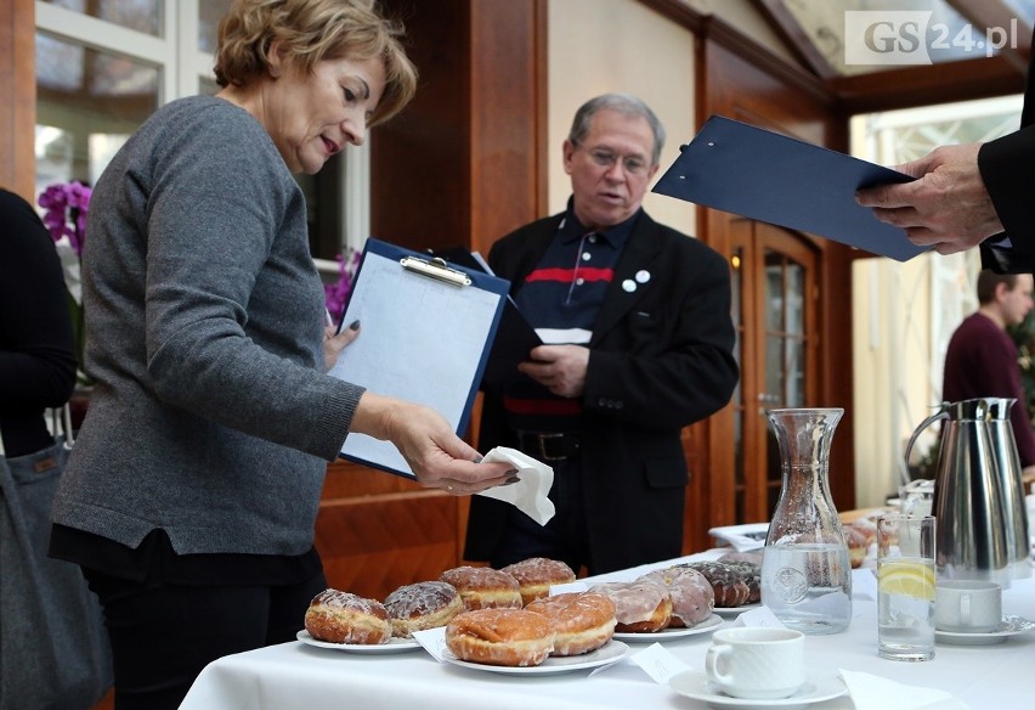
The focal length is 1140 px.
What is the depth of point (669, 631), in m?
1.160
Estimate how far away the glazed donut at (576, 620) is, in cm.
107.2
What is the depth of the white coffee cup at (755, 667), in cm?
91.2
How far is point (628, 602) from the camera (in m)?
1.163
